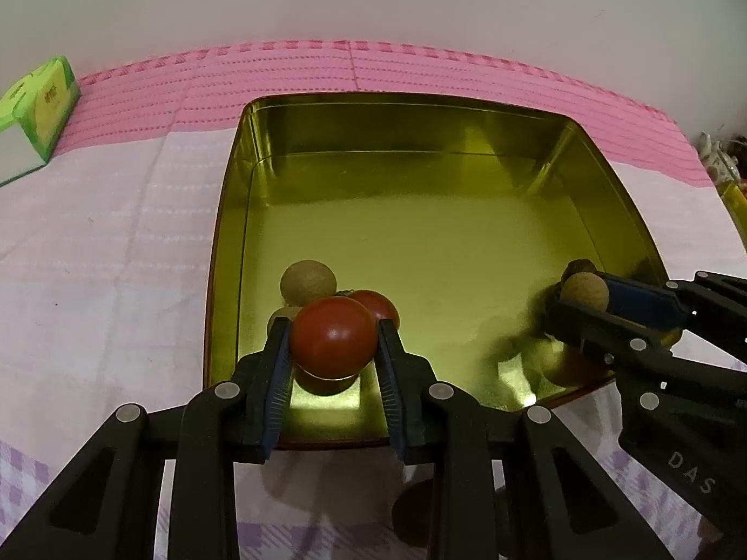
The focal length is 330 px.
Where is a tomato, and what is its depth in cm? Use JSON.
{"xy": [334, 334], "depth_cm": 10.1}
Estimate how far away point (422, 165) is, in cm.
21.8
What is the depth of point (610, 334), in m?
0.090
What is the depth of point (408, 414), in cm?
7.4
